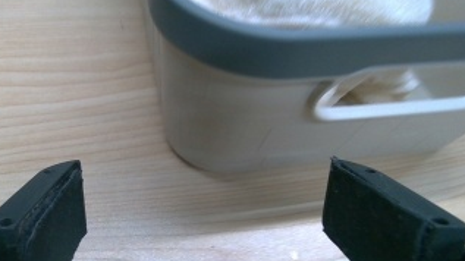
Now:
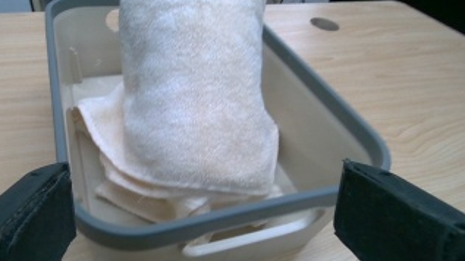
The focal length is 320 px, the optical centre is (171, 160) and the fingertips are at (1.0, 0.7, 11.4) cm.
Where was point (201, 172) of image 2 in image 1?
out of view
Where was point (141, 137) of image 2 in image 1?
out of view
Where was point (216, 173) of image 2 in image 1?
[370, 3]
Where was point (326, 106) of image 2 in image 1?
out of view
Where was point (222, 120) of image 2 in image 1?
out of view
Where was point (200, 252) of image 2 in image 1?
[331, 115]
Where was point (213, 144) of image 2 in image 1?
out of view
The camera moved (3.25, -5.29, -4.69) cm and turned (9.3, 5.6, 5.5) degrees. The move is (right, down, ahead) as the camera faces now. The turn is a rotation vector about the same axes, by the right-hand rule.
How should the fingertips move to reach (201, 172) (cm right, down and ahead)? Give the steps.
Same point in image 1: out of view, so can't triangulate
Estimated depth ≈ 18.4 cm
Right of the camera = (x - centre x) × depth / focal length = (201 - 171) × 18.4 / 320 = 1.7 cm
Down from the camera = (y - centre y) × depth / focal length = (172 - 160) × 18.4 / 320 = 0.7 cm
Offset = (right, down, depth) - fingertips = (1.7, 0.7, 18.4) - (1.0, 0.7, 11.4) = (0.7, 0.0, 7.0) cm
If I closed now, would that point be between the fingertips? no
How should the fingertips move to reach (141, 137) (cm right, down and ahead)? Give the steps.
Same point in image 1: out of view, so can't triangulate
Estimated depth ≈ 20.4 cm
Right of the camera = (x - centre x) × depth / focal length = (141 - 171) × 20.4 / 320 = -1.9 cm
Down from the camera = (y - centre y) × depth / focal length = (137 - 160) × 20.4 / 320 = -1.5 cm
Offset = (right, down, depth) - fingertips = (-1.9, -1.5, 20.4) - (1.0, 0.7, 11.4) = (-2.9, -2.2, 9.0) cm
If I closed now, would that point be between the fingertips? no
